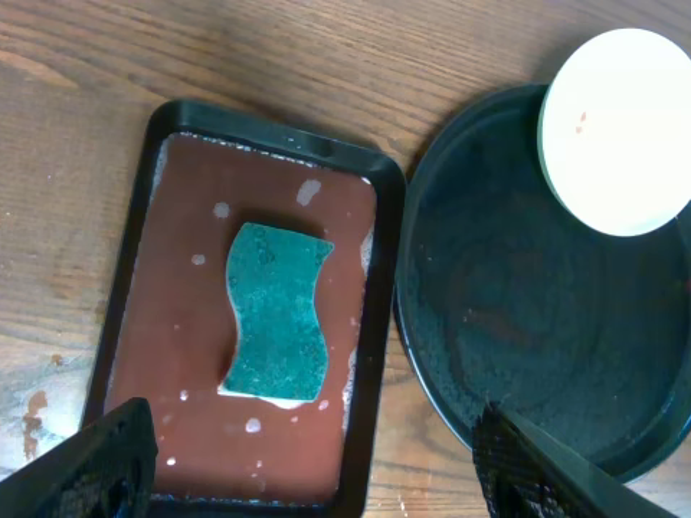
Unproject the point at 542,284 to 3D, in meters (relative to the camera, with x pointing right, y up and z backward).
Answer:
(0.176, -0.023, -0.433)

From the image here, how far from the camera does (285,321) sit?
32.0cm

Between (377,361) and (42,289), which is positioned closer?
(42,289)

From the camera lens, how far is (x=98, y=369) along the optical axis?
29.9cm

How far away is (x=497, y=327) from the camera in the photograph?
411mm

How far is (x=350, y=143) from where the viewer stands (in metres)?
0.387

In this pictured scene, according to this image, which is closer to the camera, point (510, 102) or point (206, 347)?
point (206, 347)

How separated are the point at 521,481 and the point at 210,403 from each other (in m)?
0.280

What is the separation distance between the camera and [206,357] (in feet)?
1.065

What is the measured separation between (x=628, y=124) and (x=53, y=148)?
506mm

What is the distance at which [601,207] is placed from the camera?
18.02 inches

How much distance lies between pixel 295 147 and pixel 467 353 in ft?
0.721

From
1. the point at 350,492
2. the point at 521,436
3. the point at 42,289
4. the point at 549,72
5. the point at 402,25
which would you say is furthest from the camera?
the point at 549,72

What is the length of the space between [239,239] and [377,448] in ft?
0.640

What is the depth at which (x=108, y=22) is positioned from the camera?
330mm

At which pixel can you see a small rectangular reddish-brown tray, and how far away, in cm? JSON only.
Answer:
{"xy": [176, 289], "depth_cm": 32.3}

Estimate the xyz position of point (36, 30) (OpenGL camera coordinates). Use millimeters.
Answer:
(-217, 161, -312)

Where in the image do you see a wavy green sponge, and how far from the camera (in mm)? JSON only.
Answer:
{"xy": [275, 310], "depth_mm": 319}

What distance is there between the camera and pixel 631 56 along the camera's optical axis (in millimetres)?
454
